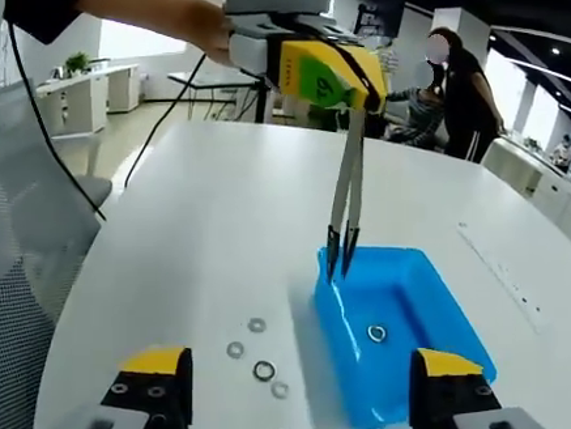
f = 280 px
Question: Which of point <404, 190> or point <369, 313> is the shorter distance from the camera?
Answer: Point <369, 313>.

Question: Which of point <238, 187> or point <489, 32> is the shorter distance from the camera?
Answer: Point <238, 187>.

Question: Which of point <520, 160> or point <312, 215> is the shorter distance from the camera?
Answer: Point <312, 215>.

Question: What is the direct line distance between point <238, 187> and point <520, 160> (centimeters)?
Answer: 330.6 cm.

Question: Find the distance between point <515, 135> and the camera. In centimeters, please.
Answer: 384.7 cm.

